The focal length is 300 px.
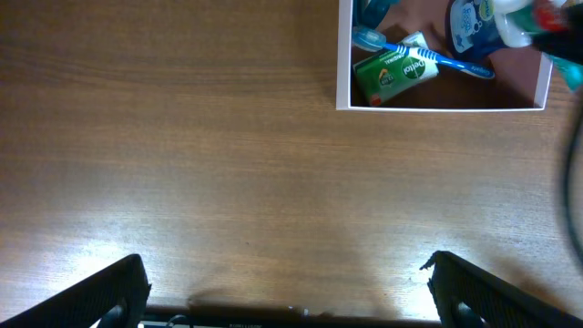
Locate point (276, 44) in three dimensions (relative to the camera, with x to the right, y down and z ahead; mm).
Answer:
(-20, -151, 370)

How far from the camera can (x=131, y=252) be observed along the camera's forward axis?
16.56 inches

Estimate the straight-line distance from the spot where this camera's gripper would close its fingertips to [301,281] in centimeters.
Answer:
35.0

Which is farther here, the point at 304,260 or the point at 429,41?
the point at 304,260

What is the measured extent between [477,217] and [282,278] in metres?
0.280

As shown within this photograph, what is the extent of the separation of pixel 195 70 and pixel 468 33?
12.82 inches

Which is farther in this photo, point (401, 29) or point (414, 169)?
point (414, 169)

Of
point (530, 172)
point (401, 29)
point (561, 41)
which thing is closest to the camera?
point (561, 41)

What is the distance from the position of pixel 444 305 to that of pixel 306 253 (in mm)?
337

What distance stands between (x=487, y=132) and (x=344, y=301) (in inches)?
11.78

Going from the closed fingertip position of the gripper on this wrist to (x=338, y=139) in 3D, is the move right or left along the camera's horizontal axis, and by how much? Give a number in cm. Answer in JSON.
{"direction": "right", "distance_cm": 6.1}

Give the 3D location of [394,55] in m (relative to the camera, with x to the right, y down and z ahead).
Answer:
(0.117, -0.125, 0.335)

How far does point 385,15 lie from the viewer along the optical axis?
35.9 cm

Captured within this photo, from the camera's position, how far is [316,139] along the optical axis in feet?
1.271

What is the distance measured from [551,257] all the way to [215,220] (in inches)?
18.32

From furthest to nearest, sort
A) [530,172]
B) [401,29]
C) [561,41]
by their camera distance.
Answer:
1. [530,172]
2. [401,29]
3. [561,41]

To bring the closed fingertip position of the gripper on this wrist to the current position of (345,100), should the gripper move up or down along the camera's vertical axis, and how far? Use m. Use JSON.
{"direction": "up", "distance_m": 0.098}

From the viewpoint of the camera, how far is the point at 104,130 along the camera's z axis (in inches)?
15.53

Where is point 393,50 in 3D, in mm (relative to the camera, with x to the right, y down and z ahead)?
(115, -129, 333)

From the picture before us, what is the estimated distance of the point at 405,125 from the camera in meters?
0.381

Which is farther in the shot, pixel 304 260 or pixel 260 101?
pixel 304 260

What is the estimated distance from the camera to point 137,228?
414 mm

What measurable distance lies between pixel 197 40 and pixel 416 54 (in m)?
0.266

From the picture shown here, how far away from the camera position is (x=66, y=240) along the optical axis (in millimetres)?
421

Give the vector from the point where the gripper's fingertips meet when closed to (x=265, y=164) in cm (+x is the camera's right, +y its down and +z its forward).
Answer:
(-3.5, -3.4, 29.9)

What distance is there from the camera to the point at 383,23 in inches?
14.23

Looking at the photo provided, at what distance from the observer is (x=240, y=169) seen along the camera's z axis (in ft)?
1.302
